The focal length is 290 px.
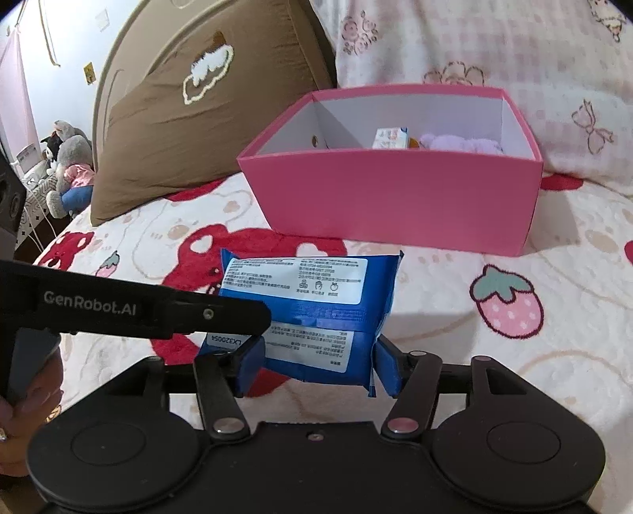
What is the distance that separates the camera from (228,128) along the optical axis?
44.6 centimetres

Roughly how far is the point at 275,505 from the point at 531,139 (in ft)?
0.950

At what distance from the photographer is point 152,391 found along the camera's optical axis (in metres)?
0.065

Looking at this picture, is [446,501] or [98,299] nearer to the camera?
[446,501]

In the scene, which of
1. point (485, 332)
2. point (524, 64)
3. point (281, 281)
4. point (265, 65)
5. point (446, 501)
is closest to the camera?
point (446, 501)

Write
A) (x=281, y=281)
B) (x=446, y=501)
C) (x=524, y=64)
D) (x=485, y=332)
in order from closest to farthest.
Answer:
(x=446, y=501)
(x=281, y=281)
(x=485, y=332)
(x=524, y=64)

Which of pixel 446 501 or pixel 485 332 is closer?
pixel 446 501

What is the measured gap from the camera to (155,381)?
0.229 ft

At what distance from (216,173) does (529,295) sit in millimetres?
506

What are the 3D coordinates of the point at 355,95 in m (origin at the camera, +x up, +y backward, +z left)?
(0.254, -0.362, -0.058)

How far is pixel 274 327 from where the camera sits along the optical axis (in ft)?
0.485

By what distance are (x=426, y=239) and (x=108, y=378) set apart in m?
0.364

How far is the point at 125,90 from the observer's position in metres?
0.609

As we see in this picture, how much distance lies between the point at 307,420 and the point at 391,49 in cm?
46.6

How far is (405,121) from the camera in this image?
364 millimetres

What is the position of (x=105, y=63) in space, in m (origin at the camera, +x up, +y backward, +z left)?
(0.632, -0.535, 0.625)

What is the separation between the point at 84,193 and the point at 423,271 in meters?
1.215

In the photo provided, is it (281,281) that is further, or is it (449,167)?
(449,167)

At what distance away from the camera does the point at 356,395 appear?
196 mm

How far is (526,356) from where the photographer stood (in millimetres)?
172

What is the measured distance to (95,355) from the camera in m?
0.273

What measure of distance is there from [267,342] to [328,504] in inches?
4.44

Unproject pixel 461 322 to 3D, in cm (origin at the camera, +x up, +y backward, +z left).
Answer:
(-3.8, -21.3, -11.7)
